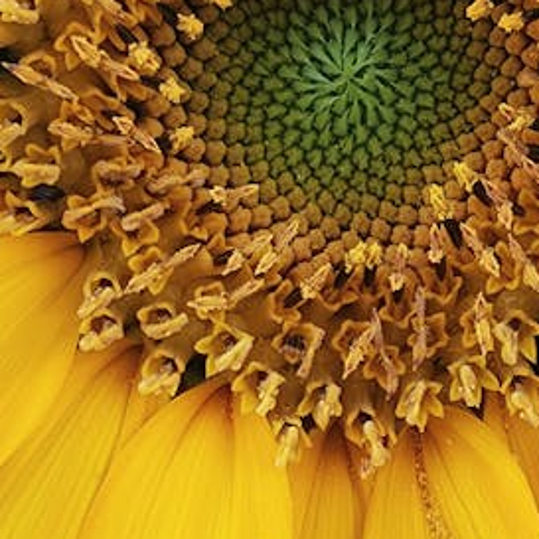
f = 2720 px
From where the picture was taken, the central spiral of seed at (340, 85) is about 9.2 inches away.
